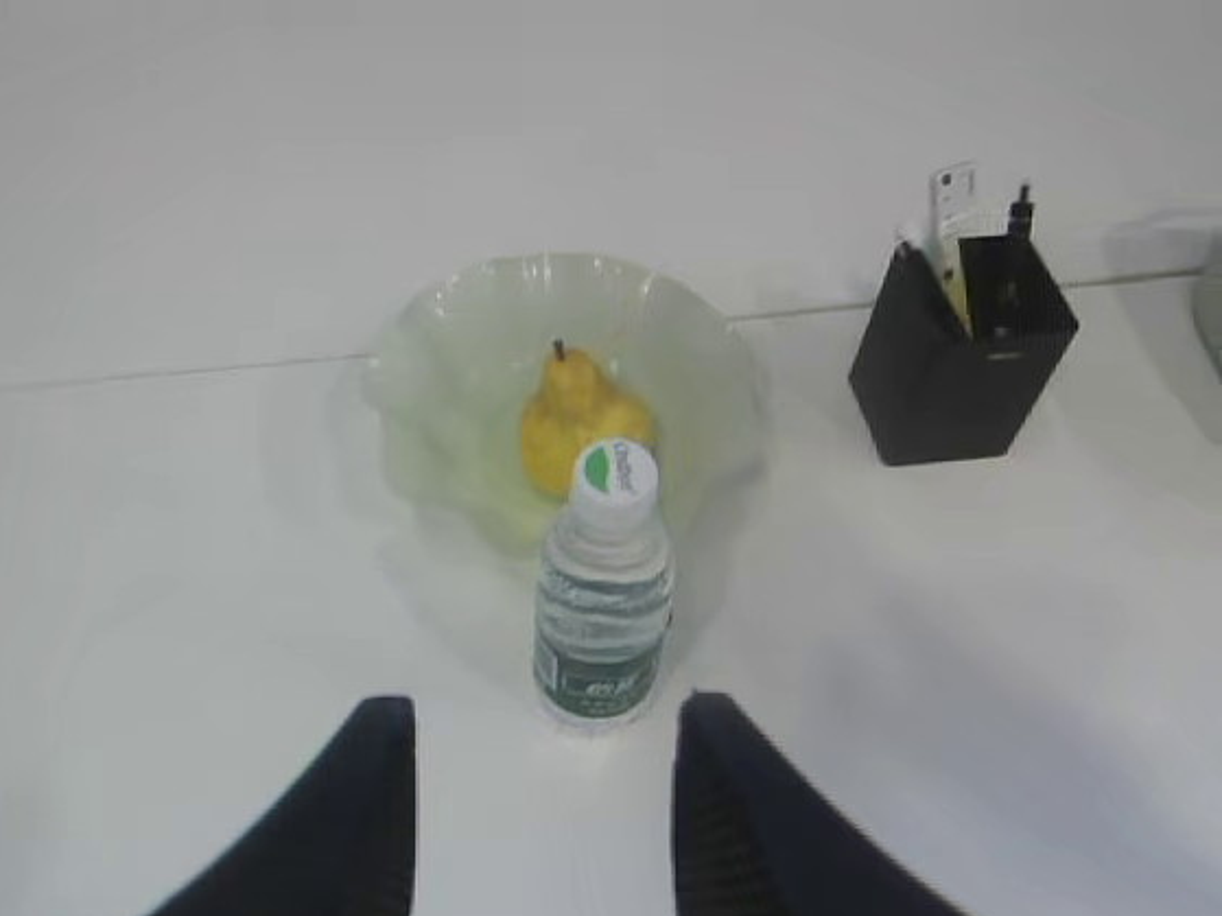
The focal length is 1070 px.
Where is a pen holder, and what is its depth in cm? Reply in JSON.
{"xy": [943, 392], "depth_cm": 56.6}
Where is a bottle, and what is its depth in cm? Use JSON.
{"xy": [606, 556], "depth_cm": 40.7}
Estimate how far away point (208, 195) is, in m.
0.764
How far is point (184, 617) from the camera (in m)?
0.558
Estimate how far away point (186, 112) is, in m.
0.821
